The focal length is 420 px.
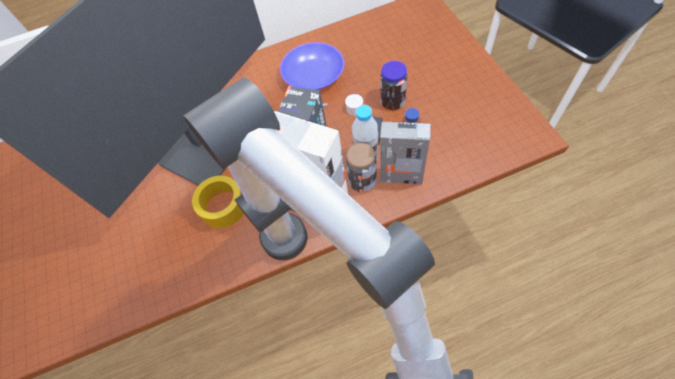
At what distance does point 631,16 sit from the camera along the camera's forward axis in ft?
4.820

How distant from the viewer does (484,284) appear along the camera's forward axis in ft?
4.991

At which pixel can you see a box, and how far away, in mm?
(404,152), 807 mm

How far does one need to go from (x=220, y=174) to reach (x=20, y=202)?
0.480 meters

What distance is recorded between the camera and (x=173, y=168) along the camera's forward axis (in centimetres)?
97.8

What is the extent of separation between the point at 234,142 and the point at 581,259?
1512mm

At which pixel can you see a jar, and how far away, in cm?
(393, 85), 93.3 cm

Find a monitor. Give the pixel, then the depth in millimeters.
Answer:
(123, 90), 739 millimeters

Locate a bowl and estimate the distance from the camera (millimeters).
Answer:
(312, 66), 1103 millimeters

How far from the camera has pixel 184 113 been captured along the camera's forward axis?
895 millimetres

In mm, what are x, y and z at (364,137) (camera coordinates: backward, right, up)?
(-844, 54, 104)

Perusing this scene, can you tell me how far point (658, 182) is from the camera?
165.1 centimetres

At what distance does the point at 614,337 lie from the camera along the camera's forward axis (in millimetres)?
1398

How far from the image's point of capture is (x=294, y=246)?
32.59 inches

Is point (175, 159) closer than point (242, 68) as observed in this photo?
Yes

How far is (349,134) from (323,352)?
84.5 cm

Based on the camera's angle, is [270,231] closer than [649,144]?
Yes

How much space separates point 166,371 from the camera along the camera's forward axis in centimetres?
147.9

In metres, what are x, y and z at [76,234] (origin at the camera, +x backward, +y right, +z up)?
(-0.928, -0.578, -0.099)

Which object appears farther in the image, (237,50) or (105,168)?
(237,50)

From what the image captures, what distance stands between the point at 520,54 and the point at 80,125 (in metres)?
1.964
